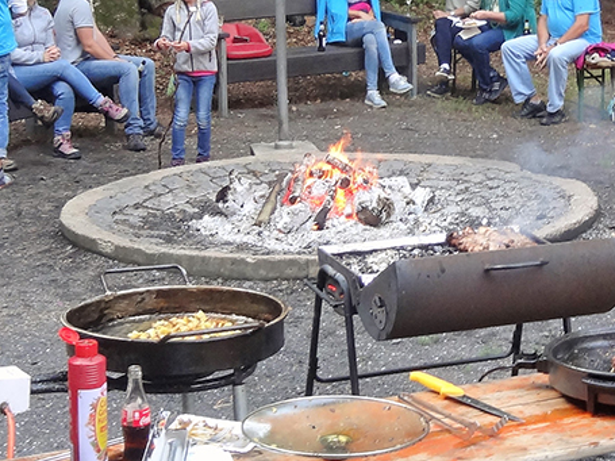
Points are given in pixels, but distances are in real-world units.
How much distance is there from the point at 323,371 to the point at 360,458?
3.13m

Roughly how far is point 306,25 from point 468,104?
11.3 feet

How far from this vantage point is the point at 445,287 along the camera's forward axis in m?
3.99

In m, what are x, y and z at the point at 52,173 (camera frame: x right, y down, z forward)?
(-1.96, -0.44, 9.82)

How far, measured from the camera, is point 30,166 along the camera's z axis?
1006cm

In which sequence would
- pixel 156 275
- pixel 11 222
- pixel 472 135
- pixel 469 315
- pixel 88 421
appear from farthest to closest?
pixel 472 135
pixel 11 222
pixel 156 275
pixel 469 315
pixel 88 421

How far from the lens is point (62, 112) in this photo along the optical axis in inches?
407

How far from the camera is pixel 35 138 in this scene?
1079cm

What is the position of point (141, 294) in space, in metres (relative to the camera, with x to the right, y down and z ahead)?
(-0.51, 0.19, 3.90)

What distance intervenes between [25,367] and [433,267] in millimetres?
2657

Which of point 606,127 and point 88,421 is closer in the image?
point 88,421

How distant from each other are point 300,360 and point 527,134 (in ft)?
18.7

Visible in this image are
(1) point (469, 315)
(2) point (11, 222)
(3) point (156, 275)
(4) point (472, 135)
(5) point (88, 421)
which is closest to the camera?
(5) point (88, 421)

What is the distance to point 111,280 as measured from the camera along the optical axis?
6865 millimetres

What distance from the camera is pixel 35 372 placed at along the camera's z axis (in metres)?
5.82

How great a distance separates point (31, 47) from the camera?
10246mm

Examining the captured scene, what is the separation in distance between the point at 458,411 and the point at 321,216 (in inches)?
183

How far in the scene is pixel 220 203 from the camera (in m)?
8.19

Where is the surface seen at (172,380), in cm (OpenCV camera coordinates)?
(-35, 39, 332)

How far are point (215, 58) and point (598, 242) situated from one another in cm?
676

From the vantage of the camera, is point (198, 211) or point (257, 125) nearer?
point (198, 211)

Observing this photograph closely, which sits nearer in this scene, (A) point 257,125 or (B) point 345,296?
(B) point 345,296

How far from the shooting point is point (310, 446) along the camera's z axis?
2.90 m
